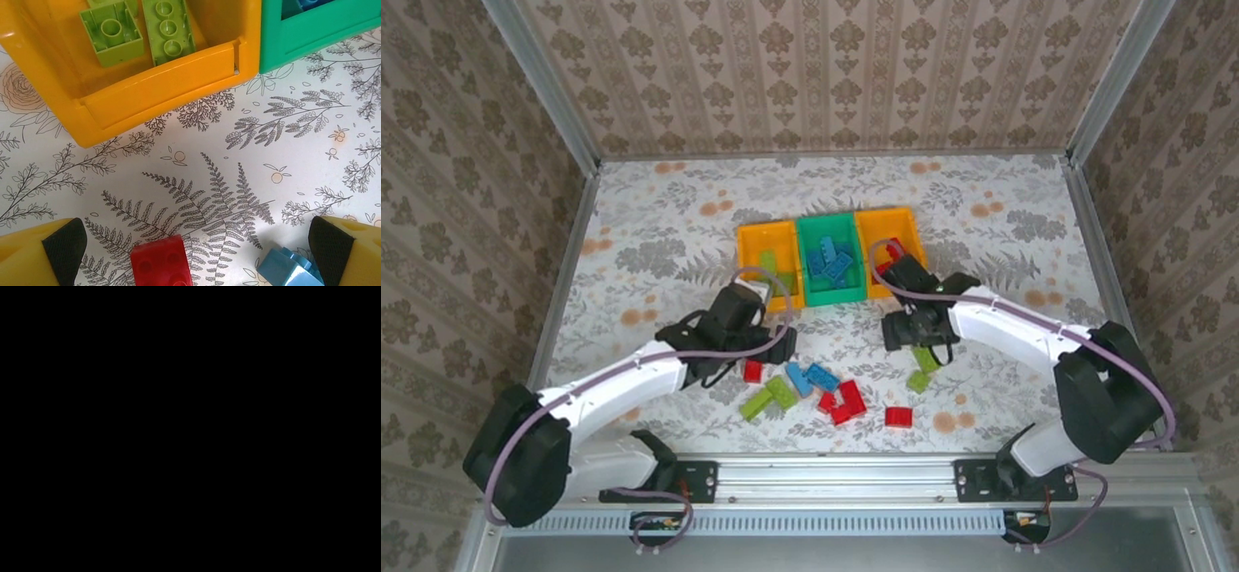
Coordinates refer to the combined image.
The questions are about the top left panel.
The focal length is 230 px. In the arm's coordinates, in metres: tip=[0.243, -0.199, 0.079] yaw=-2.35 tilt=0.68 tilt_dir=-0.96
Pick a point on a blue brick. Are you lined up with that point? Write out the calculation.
Blue brick: at (289, 269)
Where the gripper would land if lowered vertically: (182, 214)
Offset right in the image: about 0.060 m
Offset up in the image: about -0.029 m
Image right, in the arm's axes = (cos(yaw), sin(yaw)) = (cos(-2.35), sin(-2.35)) = (-0.703, -0.711)
Image up, in the arm's axes = (-sin(yaw), cos(yaw)) = (0.711, -0.703)
Move = offset right * image right + offset up * image up = 0.060 * (-0.703, -0.711) + (-0.029) * (0.711, -0.703) = (-0.063, -0.022) m
New position = tip + move = (0.243, -0.199) + (-0.063, -0.022) = (0.180, -0.221) m
Distance to move = sqrt((-0.063)^2 + (-0.022)^2) = 0.067 m
Lined up (within 0.02 m)? 0.067 >= 0.02, so no
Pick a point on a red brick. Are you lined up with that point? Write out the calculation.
Red brick: at (161, 262)
Where the gripper would land if lowered vertically: (182, 214)
Offset right in the image: about -0.013 m
Offset up in the image: about -0.024 m
Image right, in the arm's axes = (cos(yaw), sin(yaw)) = (cos(-2.35), sin(-2.35)) = (-0.703, -0.711)
Image up, in the arm's axes = (-sin(yaw), cos(yaw)) = (0.711, -0.703)
Move = offset right * image right + offset up * image up = -0.013 * (-0.703, -0.711) + (-0.024) * (0.711, -0.703) = (-0.008, 0.026) m
New position = tip + move = (0.243, -0.199) + (-0.008, 0.026) = (0.235, -0.173) m
Distance to move = sqrt((-0.008)^2 + 0.026^2) = 0.027 m
Lined up (within 0.02 m)? 0.027 >= 0.02, so no
